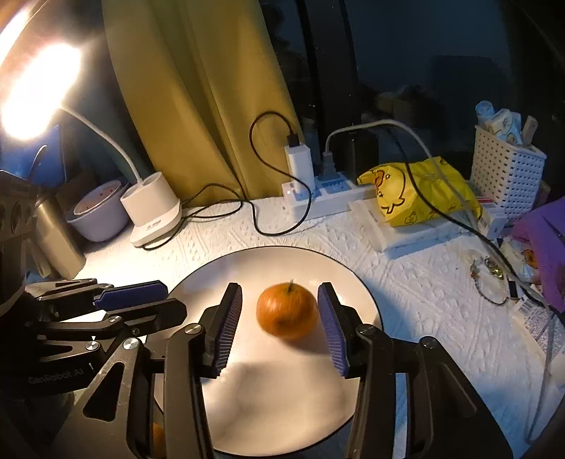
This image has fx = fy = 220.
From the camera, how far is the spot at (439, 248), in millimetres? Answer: 191
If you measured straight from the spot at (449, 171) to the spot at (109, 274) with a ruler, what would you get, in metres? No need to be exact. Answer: 0.49
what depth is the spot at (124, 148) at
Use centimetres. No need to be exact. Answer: 28
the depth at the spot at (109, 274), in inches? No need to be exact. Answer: 10
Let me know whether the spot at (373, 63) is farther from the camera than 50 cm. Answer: no
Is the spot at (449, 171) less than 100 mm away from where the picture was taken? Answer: no
